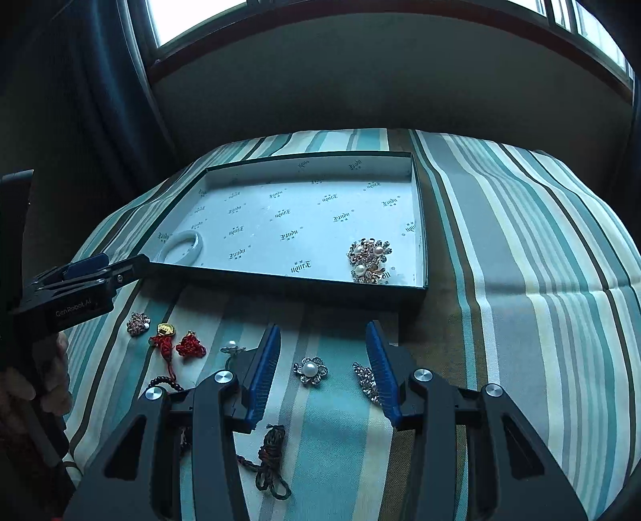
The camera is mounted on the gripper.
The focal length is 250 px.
the rhinestone brooch at column 366, row 383 to the pearl flower brooch at column 310, row 370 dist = 3.9 cm.
distance from camera to the spot at column 434, row 398 = 6.4 cm.
distance camera to the spot at column 223, row 217 = 30.3 cm.
3D distance between the striped cloth at column 521, row 281 and the red knot charm at column 190, row 347 = 29.6 cm.
depth of the red knot charm at column 190, row 347 = 17.6 cm.
the striped cloth at column 521, row 281 camera range = 17.0 cm.
depth excess of the spot at column 258, row 226 over the pearl flower brooch at column 310, row 370 = 12.1 cm.
which nearer the spot at column 359, row 368 vs the spot at column 428, row 235 = The spot at column 359, row 368.
